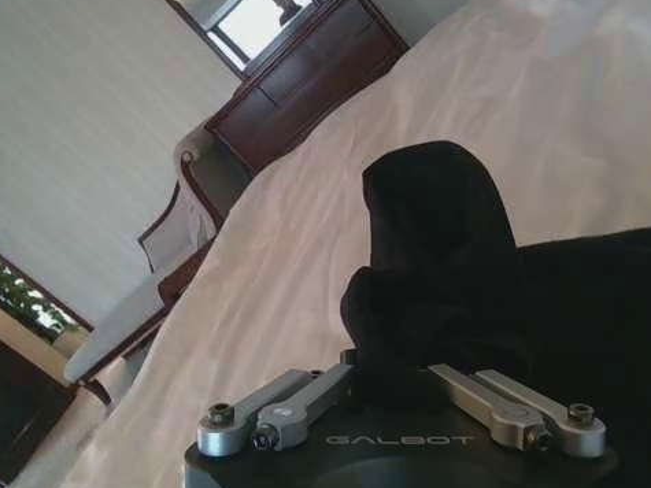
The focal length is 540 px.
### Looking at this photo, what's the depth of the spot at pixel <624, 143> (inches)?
15.7 in

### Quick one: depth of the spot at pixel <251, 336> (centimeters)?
64.7 cm

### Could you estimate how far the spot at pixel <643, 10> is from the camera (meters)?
0.507 m

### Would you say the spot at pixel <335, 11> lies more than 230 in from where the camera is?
no

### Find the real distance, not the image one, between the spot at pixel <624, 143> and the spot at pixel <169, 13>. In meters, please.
3.404 m

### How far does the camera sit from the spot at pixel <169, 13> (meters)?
3.300 m

